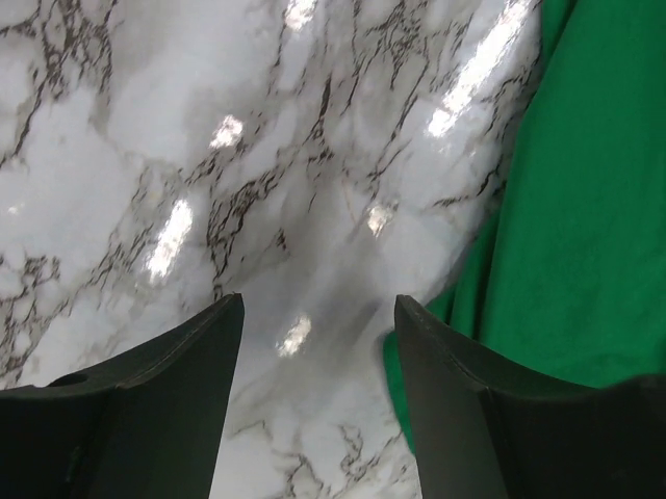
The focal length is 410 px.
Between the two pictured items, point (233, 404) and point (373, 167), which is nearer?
point (373, 167)

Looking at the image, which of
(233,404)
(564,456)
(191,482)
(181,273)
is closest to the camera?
(564,456)

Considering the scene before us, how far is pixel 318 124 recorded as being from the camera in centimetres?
13.9

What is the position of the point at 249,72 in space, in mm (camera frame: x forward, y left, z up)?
(131, 28, 59)

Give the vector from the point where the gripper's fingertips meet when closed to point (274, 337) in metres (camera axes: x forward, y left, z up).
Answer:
(0.015, 0.018, -0.015)

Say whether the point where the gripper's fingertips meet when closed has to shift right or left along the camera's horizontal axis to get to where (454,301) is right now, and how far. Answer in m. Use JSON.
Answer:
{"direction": "right", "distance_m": 0.054}

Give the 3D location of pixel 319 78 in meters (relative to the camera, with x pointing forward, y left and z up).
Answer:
(0.134, 0.005, 0.058)

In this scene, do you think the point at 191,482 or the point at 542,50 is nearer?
the point at 191,482

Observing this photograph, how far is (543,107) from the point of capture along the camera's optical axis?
0.133m

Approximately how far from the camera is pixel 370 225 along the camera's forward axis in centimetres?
15.3

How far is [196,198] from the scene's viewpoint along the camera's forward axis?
0.465 feet

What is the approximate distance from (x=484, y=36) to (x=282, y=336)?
0.131 meters

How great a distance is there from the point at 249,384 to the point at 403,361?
0.069m

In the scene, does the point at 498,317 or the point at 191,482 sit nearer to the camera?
the point at 191,482

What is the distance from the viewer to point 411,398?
122 mm

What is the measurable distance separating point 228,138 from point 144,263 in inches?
2.15

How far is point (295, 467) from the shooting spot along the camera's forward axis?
0.188 m

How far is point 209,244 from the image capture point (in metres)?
0.148

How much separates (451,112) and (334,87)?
0.042 metres

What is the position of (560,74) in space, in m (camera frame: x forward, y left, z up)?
(0.131, -0.073, 0.059)

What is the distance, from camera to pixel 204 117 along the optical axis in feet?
0.438

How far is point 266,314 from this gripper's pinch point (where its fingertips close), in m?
0.024

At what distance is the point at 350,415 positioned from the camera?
0.182 meters

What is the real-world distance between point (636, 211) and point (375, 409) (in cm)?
13.1

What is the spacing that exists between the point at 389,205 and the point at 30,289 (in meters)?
0.133

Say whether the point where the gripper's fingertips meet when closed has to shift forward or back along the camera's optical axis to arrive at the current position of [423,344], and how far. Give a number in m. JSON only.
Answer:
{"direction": "back", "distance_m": 0.045}

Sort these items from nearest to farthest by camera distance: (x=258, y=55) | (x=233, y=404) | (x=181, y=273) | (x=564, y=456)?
(x=564, y=456) < (x=258, y=55) < (x=181, y=273) < (x=233, y=404)
